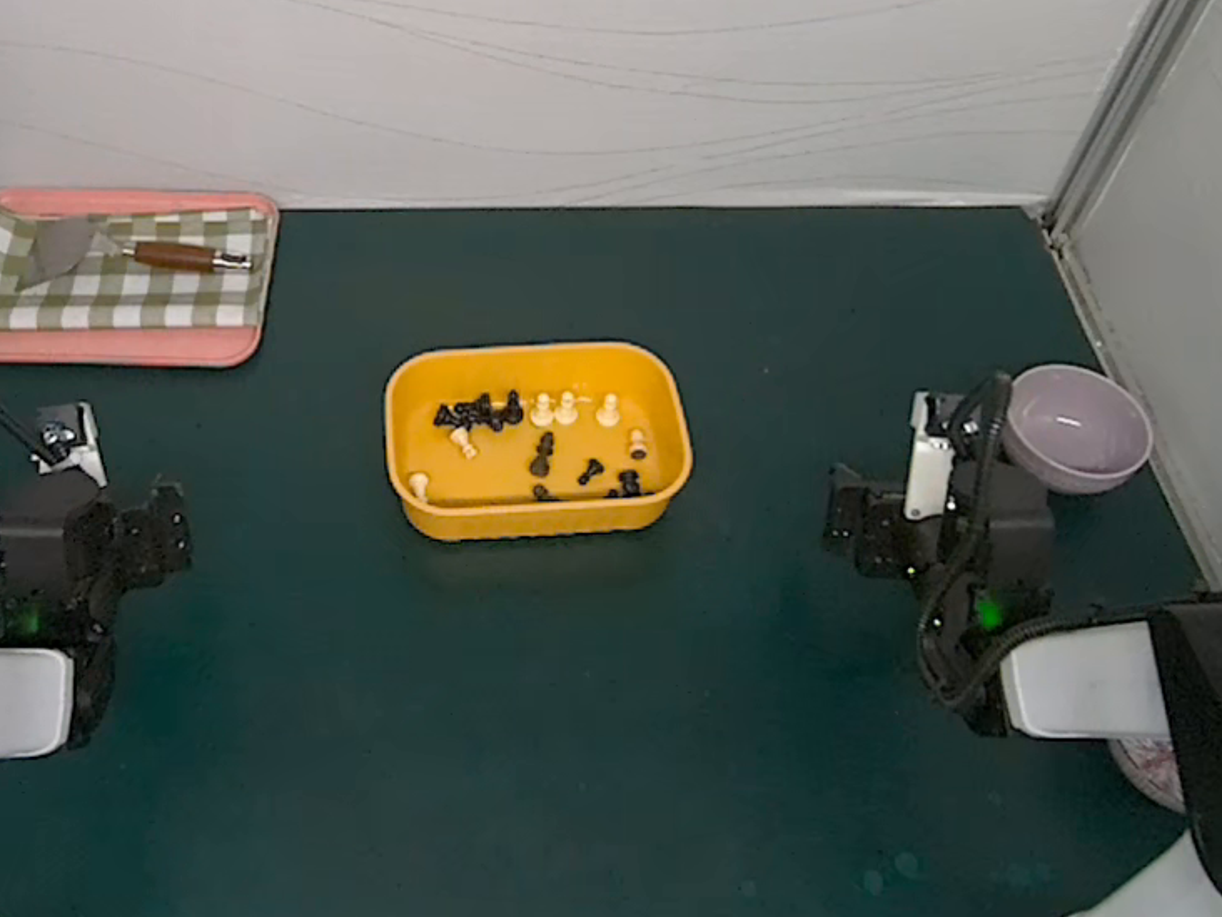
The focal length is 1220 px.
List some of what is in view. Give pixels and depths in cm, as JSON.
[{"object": "pink tray", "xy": [191, 346], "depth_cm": 112.8}, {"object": "purple bowl", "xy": [1065, 428], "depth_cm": 104.9}, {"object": "wooden handled spatula", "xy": [60, 246], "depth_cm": 120.4}]
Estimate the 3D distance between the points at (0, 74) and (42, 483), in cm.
52.0
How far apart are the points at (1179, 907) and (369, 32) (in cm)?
86.7
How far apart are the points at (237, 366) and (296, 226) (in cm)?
18.3
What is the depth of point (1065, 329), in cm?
116.9
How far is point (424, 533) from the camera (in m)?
1.000
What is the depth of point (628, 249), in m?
1.211
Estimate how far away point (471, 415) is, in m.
1.074
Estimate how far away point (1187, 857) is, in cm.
54.7
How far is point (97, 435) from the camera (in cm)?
87.4
